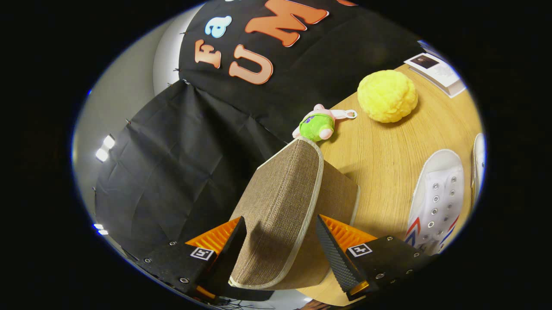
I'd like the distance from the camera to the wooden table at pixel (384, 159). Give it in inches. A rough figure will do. 10
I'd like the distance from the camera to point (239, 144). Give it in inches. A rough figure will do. 39
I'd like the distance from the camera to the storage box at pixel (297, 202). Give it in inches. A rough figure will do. 6
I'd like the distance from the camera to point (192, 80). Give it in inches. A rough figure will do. 36
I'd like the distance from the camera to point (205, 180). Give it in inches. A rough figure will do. 33
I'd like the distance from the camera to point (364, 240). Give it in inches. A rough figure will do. 3
